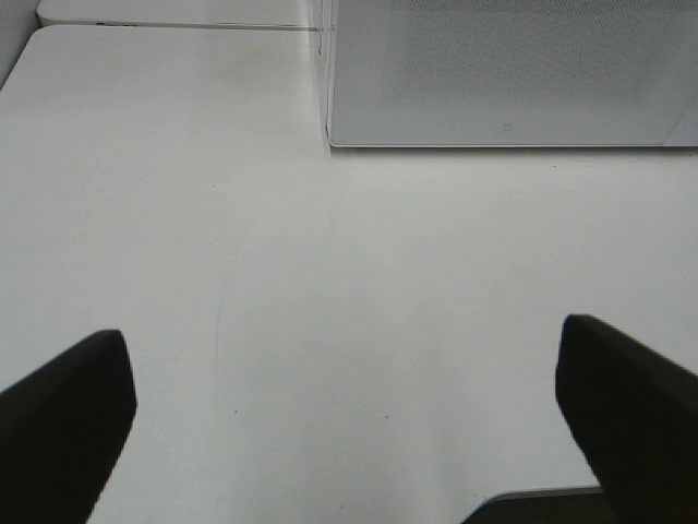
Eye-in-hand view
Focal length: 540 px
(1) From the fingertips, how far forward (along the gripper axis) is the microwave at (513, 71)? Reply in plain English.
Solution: Still 40.9 cm.
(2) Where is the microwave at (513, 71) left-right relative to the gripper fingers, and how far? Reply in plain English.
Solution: 15.7 cm to the right, roughly.
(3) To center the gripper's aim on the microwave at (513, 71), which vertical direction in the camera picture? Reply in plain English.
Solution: Up.
